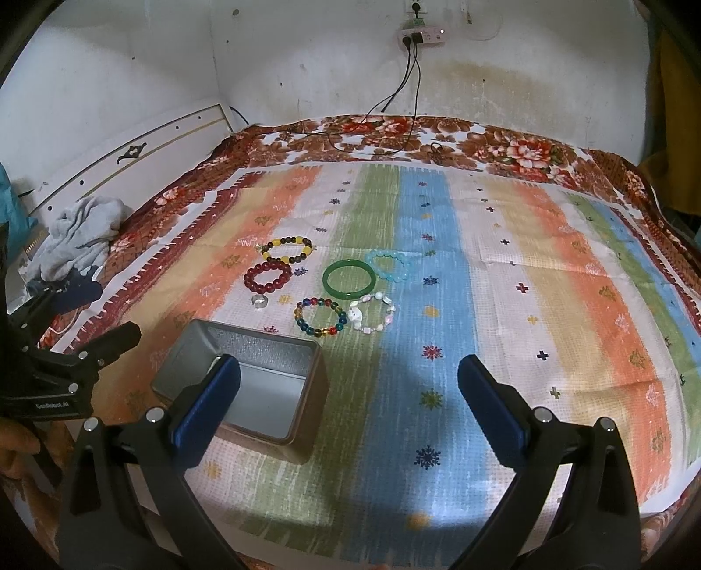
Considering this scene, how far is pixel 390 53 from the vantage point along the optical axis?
0.790m

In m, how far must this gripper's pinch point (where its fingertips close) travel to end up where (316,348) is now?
0.096

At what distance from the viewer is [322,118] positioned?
41.16 inches

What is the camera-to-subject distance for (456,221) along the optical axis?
0.481m

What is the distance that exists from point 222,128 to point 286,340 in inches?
51.45

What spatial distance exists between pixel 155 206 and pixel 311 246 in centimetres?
62.3

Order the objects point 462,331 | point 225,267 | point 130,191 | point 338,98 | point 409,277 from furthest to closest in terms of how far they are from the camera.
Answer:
point 338,98, point 130,191, point 225,267, point 409,277, point 462,331

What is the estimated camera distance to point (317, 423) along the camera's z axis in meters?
0.225

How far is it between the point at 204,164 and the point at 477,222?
1.017 m

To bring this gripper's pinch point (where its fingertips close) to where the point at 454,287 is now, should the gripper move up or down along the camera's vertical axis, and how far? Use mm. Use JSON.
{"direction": "up", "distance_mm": 31}

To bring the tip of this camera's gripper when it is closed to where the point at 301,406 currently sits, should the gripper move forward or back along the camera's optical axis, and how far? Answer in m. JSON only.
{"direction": "forward", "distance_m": 0.050}

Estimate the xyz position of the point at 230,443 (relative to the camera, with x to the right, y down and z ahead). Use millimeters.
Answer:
(-119, 158, 212)

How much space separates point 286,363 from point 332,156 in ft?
2.420

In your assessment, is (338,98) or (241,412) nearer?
(241,412)

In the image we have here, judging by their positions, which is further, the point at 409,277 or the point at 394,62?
the point at 394,62

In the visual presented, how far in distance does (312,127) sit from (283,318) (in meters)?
1.002

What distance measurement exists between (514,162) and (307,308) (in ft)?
2.868

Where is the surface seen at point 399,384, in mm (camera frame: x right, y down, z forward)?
(49, 102, 256)

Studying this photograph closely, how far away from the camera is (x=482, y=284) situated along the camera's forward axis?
35.5cm

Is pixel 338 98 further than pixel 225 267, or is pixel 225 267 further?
pixel 338 98

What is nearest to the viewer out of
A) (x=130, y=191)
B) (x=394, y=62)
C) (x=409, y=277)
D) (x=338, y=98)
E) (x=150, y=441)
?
(x=150, y=441)

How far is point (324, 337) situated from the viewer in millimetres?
314

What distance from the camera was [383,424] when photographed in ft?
0.739

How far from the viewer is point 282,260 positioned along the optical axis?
0.427 m

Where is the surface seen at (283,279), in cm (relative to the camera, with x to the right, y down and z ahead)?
(-9.9, -0.7, 38.8)

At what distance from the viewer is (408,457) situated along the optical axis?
19.5cm

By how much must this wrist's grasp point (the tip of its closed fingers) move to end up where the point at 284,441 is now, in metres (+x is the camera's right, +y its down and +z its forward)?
(-0.046, 0.072, 0.029)
